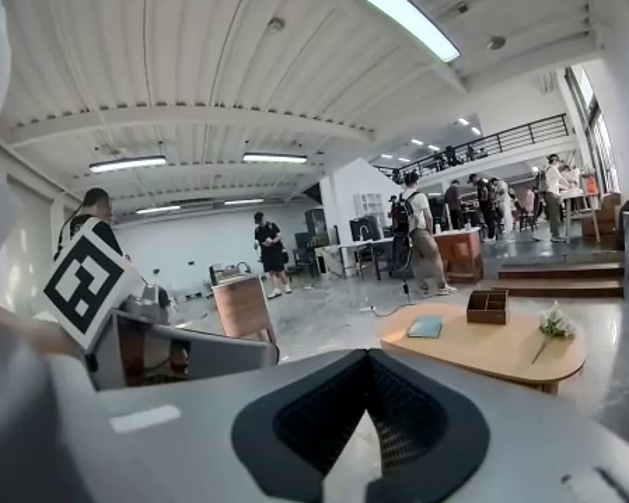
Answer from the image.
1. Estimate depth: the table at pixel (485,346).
roughly 0.6 m
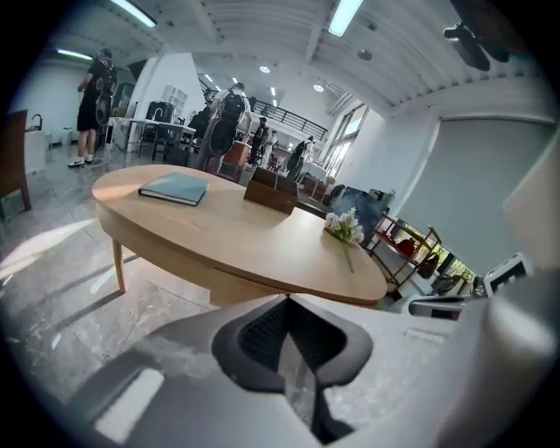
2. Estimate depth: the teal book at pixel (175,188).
roughly 0.3 m
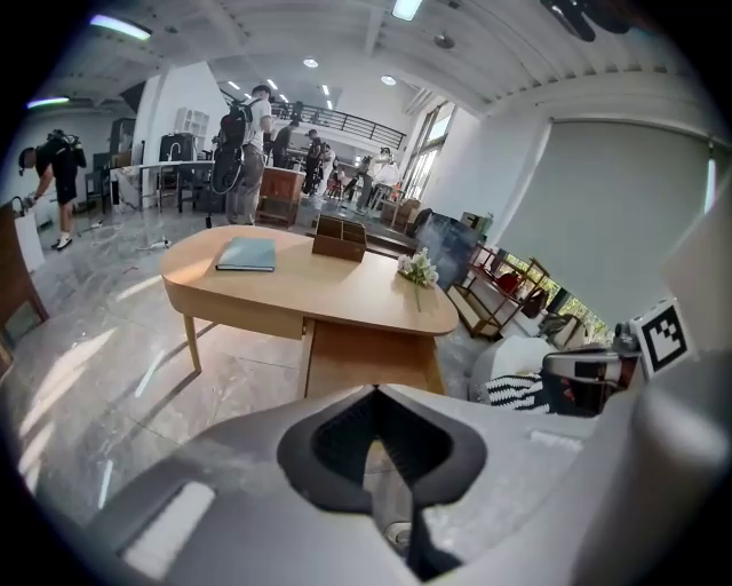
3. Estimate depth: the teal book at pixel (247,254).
roughly 0.4 m
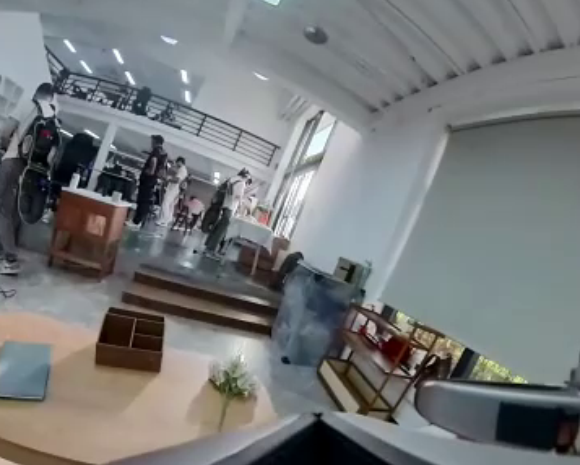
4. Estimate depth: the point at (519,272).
roughly 1.1 m
